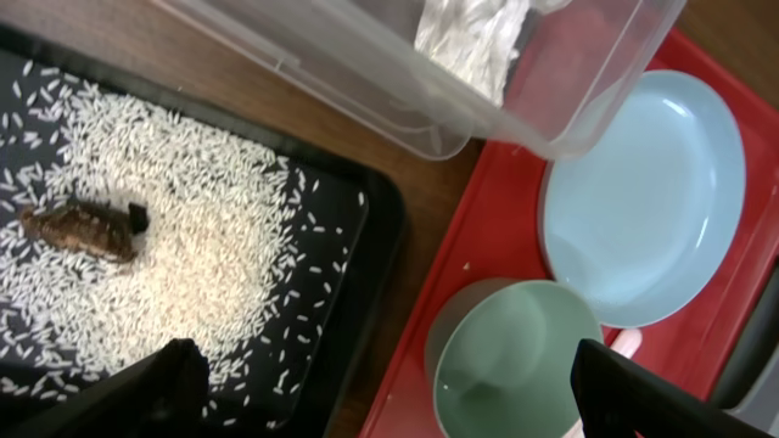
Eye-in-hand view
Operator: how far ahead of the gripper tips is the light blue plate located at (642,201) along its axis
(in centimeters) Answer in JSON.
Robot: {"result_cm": 20}
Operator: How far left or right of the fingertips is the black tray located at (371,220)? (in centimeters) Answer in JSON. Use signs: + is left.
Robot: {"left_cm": 1}
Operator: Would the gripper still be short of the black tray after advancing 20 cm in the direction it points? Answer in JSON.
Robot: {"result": false}
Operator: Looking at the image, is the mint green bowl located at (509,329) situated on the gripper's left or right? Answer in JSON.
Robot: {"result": "right"}
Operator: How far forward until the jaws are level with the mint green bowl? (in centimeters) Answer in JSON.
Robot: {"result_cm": 15}
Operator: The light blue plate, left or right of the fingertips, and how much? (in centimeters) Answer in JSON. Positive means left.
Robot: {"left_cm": -19}
